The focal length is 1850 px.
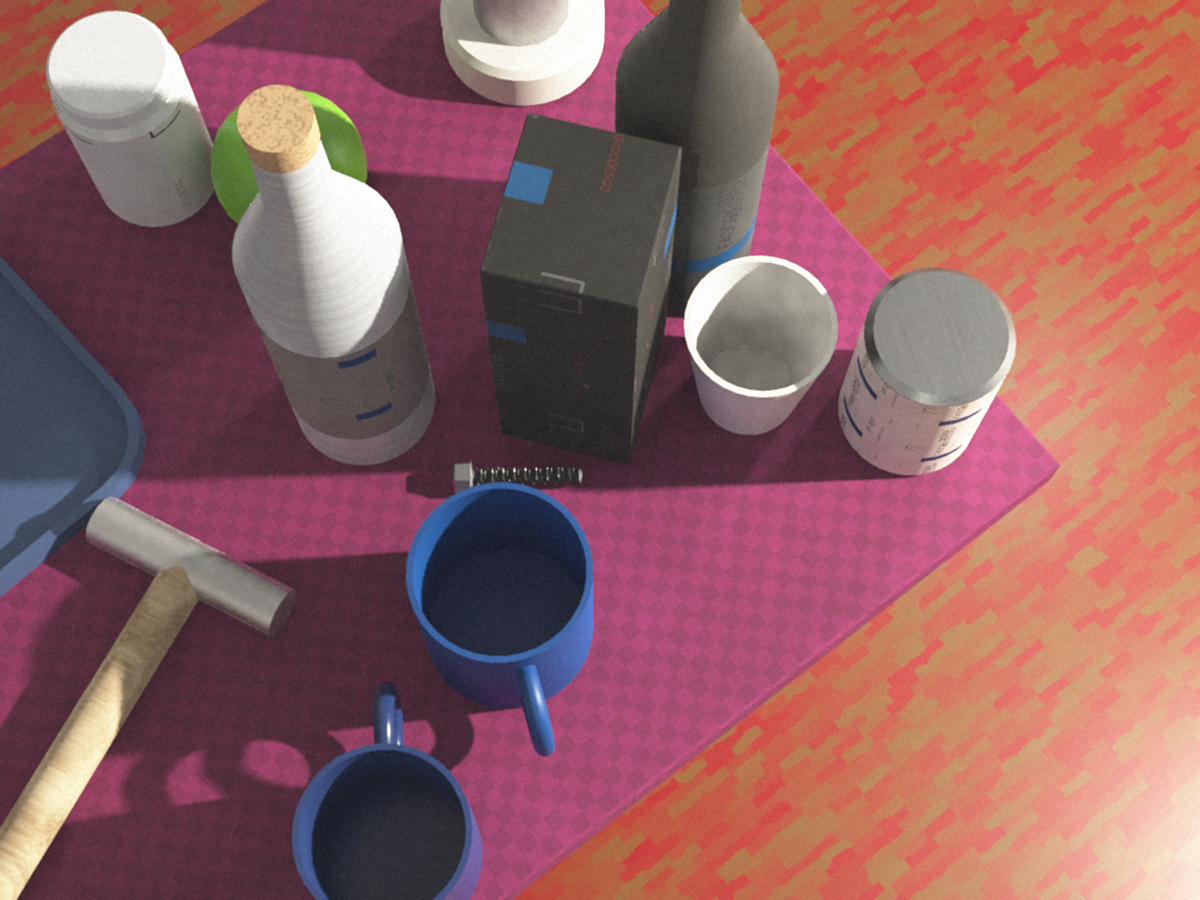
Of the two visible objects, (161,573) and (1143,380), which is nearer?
(161,573)

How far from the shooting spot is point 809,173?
6.727 feet

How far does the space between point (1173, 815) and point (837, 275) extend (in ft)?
3.29

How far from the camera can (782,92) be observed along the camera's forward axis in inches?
82.08

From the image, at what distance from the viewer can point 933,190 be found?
2044 millimetres

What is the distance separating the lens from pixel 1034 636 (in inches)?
73.75

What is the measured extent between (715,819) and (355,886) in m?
0.94

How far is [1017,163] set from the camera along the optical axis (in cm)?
205.5

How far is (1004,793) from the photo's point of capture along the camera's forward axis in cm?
182.0

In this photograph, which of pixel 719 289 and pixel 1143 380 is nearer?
pixel 719 289

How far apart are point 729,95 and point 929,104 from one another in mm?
1313

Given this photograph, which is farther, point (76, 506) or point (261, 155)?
point (76, 506)

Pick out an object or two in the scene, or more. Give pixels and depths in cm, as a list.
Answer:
- box (579, 284): 80.1 cm
- can (925, 370): 89.2 cm

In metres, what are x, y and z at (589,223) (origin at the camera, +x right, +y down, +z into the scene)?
(-0.005, -0.099, 0.811)

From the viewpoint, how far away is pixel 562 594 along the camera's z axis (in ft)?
3.16

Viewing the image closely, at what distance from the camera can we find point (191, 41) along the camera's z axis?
6.906 feet

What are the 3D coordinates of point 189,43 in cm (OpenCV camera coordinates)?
(-46.7, -46.2, 210.4)

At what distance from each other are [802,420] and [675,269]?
11.2 centimetres
